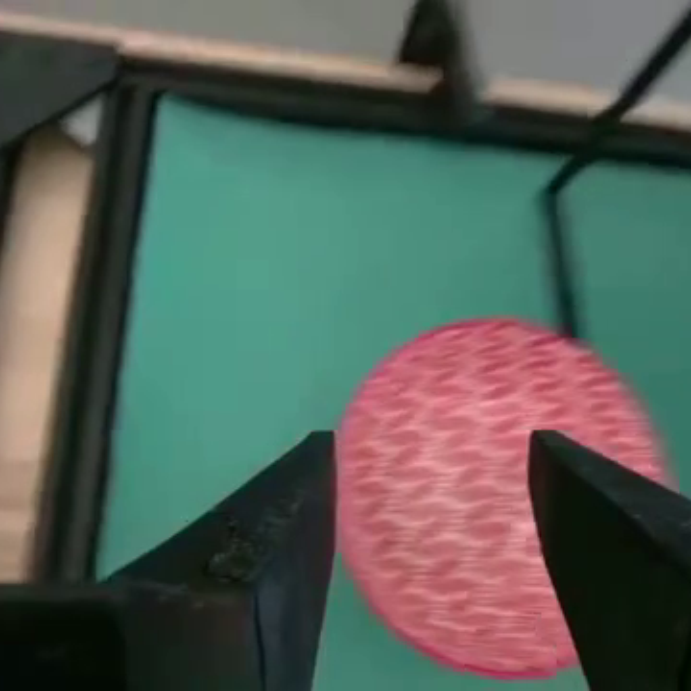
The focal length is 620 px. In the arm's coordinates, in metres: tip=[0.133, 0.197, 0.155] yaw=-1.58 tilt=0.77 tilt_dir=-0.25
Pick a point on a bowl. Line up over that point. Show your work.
Bowl: pixel (478, 488)
Spot straight below the gripper: (311, 546)
Error right in the picture ~ 0.052 m
Error up in the picture ~ 0.016 m
Picture right, in the arm's axes = (cos(yaw), sin(yaw)) = (cos(-1.58), sin(-1.58)) = (-0.009, -1.000)
Picture up, in the arm's axes = (-sin(yaw), cos(yaw)) = (1.000, -0.009)
Move = error right * picture right + error up * picture up = 0.052 * (-0.009, -1.000) + 0.016 * (1.000, -0.009) = (0.016, -0.052) m
Target = tip + move = (0.133, 0.197) + (0.016, -0.052) = (0.149, 0.145) m
Distance to move = sqrt(0.016**2 + (-0.052)**2) = 0.054 m
Already lined up (within 0.02 m)? 0.054 >= 0.02, so no
